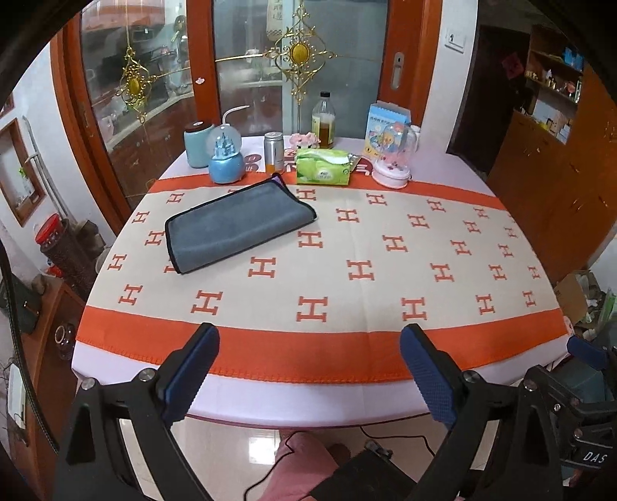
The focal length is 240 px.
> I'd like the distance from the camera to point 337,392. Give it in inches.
11.5in
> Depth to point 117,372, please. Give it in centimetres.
27.0cm
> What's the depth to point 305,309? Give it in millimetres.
371mm
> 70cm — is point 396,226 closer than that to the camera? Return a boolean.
true
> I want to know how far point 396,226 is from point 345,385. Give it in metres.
0.357m
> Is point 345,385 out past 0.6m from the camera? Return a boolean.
false
